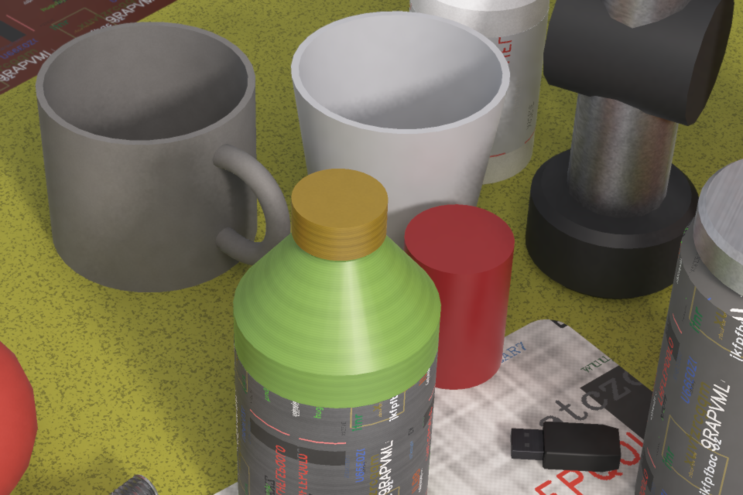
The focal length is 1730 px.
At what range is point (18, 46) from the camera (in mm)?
2169

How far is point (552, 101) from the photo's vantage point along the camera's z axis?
83.7 centimetres

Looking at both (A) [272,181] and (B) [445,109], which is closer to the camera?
(A) [272,181]

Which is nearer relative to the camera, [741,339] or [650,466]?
[741,339]

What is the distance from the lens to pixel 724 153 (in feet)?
2.652

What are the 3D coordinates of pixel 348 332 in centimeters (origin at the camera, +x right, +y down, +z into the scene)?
(-0.7, 2.6, 53.7)

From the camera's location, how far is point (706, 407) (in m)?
0.558

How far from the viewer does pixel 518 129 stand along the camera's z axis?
2.538 ft

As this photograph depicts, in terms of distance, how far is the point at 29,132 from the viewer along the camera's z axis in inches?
31.66

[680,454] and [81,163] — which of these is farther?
[81,163]

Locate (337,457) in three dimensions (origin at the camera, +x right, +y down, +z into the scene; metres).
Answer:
(-0.011, 0.068, 0.561)

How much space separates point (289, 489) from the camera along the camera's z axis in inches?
22.67

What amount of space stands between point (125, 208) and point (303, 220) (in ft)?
0.595

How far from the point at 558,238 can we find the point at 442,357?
0.270 feet

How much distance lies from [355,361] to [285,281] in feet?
0.110

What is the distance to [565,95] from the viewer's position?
841 millimetres

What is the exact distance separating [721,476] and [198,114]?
11.93 inches
